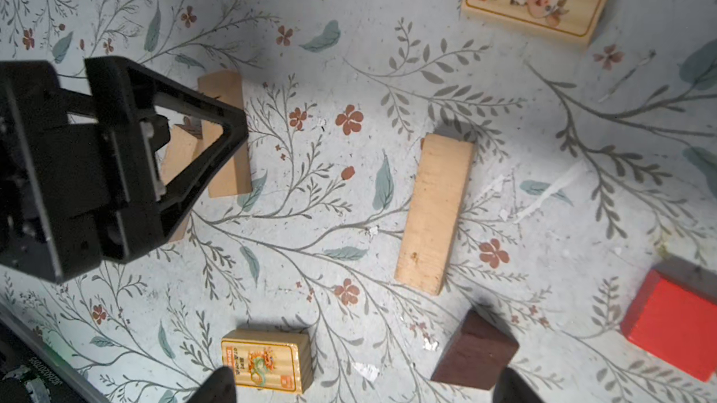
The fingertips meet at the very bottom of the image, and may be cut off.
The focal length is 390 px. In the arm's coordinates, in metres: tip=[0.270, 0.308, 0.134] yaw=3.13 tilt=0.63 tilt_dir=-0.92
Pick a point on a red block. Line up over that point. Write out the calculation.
Red block: pixel (675, 323)
Spot straight below the gripper: (455, 271)
Gap right in the image ≈ 0.091 m
Gap up in the image ≈ -0.009 m
Image right, in the arm's axes = (cos(yaw), sin(yaw)) = (cos(3.13), sin(3.13)) = (-1.000, 0.012)
Image up, in the arm's axes = (-sin(yaw), cos(yaw)) = (-0.012, -1.000)
Move = gap right * image right + gap up * image up = 0.091 * (-1.000, 0.012) + (-0.009) * (-0.012, -1.000) = (-0.091, 0.010) m
New position = tip + move = (0.270, 0.308) + (-0.091, 0.010) = (0.179, 0.318) m
Distance to move = sqrt((-0.091)^2 + 0.010^2) = 0.092 m
Lined up already (within 0.02 m)? 0.092 >= 0.02, so no
